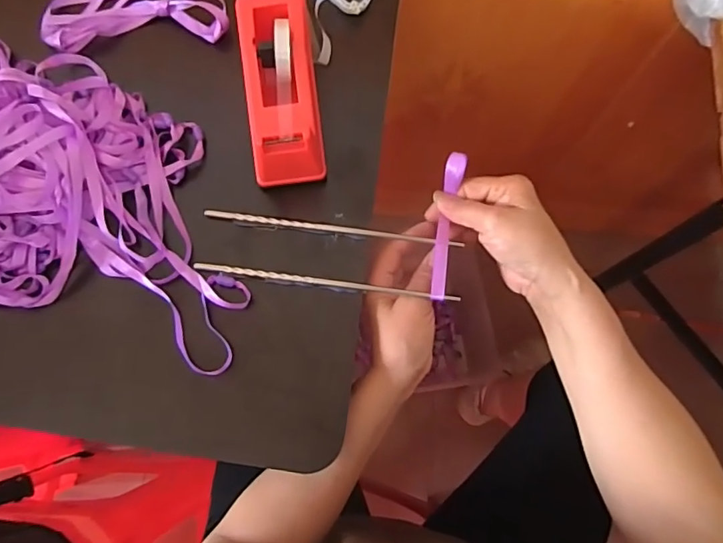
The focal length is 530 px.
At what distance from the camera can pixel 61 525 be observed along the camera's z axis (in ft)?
2.11

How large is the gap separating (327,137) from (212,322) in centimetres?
19.8

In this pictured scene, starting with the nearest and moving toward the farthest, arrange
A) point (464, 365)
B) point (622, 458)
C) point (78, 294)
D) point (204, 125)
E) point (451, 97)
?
1. point (622, 458)
2. point (78, 294)
3. point (204, 125)
4. point (451, 97)
5. point (464, 365)

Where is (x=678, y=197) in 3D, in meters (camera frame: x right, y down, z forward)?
(0.659, -0.154, 1.172)

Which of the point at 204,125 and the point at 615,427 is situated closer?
the point at 615,427

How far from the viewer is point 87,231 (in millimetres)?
442

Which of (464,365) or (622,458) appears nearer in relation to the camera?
(622,458)

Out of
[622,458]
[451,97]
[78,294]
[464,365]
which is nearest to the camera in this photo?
[622,458]

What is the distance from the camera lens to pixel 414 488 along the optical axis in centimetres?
107.4

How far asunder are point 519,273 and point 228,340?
242mm

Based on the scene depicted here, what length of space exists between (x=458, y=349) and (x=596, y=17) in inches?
29.40

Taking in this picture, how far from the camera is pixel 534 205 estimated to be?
428 mm

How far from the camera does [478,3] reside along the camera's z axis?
2.034ft

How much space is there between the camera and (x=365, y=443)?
444 millimetres

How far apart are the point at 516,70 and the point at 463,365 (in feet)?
2.21

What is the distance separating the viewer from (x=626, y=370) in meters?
0.40

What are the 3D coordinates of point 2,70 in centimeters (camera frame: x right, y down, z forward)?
(-34.7, -19.4, 48.4)

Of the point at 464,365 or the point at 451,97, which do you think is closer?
the point at 451,97

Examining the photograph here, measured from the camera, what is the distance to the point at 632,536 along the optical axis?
1.308 feet

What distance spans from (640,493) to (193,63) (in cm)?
52.6

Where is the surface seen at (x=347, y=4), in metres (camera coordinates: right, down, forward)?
(-0.016, -0.257, 0.514)

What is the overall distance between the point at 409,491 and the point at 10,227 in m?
0.89

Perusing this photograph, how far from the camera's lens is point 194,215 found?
0.46 metres
